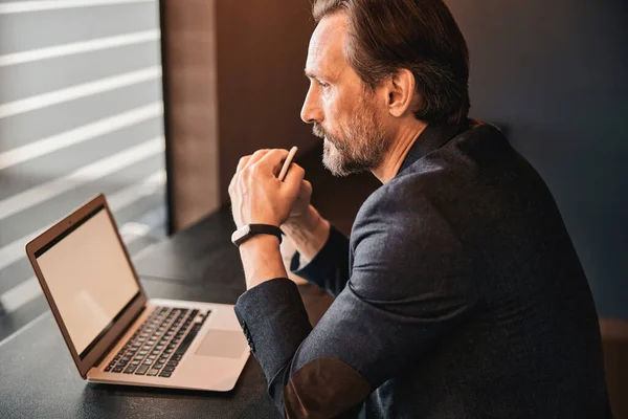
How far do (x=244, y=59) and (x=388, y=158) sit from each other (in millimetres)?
1179

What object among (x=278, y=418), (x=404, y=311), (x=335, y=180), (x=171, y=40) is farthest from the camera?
(x=335, y=180)

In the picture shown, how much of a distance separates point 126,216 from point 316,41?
3.86 feet

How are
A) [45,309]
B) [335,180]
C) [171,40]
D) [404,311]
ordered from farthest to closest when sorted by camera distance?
[335,180] → [171,40] → [45,309] → [404,311]

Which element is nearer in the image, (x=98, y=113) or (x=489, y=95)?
(x=98, y=113)

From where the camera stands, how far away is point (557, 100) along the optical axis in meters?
2.50

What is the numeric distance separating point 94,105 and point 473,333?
4.15 ft

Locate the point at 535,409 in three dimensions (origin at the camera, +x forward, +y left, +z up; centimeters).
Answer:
(96, -28, -25)

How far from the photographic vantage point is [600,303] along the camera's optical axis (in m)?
2.60

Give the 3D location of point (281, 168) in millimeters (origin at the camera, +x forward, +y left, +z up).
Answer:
(1261, 55, 69)

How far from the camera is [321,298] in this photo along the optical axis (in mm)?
1504

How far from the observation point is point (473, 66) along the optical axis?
2584 millimetres

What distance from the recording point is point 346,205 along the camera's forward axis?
83.9 inches

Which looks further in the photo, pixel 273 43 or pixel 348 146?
pixel 273 43

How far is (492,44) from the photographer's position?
2.54m

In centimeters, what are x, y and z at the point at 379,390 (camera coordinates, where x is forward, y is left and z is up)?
(106, -9, -25)

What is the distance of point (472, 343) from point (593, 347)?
19 centimetres

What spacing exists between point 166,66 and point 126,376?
112cm

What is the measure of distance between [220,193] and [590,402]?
1334 mm

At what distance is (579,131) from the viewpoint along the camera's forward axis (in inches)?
98.6

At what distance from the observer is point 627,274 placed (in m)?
2.55

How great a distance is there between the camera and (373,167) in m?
1.15

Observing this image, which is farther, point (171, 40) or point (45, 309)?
point (171, 40)
